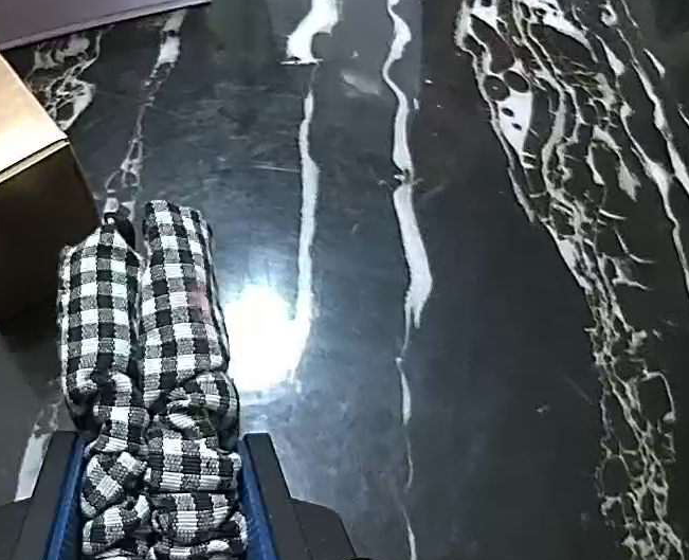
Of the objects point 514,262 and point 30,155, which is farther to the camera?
point 514,262

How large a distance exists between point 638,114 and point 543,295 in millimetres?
99

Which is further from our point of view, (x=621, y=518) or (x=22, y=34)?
(x=22, y=34)

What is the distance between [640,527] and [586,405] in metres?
0.033

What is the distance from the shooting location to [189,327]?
0.371 ft

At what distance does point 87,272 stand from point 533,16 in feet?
0.713

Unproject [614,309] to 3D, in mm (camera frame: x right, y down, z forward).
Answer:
(75, 8, 168)

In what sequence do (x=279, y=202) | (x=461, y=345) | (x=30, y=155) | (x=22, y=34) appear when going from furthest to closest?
(x=22, y=34)
(x=279, y=202)
(x=461, y=345)
(x=30, y=155)

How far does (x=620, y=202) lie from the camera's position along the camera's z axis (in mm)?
192

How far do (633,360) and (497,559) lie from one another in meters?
0.065

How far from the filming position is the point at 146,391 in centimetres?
10.7

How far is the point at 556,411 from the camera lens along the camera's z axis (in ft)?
0.492

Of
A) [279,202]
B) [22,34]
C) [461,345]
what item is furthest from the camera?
[22,34]

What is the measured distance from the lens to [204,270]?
122 mm

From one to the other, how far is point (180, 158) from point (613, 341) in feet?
0.438

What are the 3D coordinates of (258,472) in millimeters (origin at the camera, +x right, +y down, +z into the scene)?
(-13, 32, 105)

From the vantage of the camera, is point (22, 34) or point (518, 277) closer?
point (518, 277)

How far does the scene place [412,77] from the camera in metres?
0.218

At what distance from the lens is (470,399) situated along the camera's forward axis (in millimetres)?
150

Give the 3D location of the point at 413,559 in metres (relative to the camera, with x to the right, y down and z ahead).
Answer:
(0.017, 0.057, 0.127)

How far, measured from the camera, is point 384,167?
0.626ft

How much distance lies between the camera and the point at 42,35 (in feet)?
0.719
